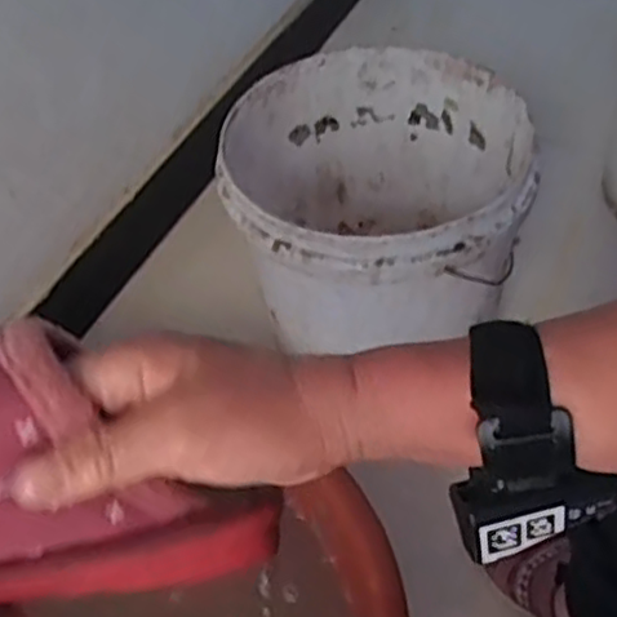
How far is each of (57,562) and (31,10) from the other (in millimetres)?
646

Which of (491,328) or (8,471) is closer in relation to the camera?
(8,471)

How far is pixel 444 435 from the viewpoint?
12.31 inches

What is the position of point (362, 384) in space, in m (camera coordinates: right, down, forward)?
(0.020, 0.028, 0.307)

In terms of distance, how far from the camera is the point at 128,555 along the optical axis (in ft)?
1.05

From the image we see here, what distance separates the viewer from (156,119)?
1.02m

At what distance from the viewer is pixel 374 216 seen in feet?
3.23

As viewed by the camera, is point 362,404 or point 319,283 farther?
point 319,283

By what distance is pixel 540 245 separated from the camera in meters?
1.00

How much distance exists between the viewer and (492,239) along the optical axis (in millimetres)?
680

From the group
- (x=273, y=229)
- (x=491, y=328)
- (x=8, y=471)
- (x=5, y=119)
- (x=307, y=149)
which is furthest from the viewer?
(x=307, y=149)

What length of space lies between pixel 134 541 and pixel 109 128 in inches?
27.88

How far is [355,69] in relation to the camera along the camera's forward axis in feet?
2.74

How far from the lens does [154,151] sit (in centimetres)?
104.5

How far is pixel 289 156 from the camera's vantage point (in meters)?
0.88

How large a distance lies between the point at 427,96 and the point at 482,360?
0.59 metres

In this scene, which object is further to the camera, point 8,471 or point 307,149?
point 307,149

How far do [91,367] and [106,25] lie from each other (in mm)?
702

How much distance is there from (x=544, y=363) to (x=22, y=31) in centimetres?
67.1

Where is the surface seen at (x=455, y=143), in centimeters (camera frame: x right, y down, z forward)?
(15.7, -17.7, 87.7)

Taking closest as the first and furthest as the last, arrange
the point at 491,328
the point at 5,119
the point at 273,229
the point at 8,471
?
the point at 8,471, the point at 491,328, the point at 273,229, the point at 5,119

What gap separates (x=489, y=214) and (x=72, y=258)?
1.636 ft

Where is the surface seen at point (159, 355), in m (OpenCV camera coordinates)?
(-0.054, 0.017, 0.306)
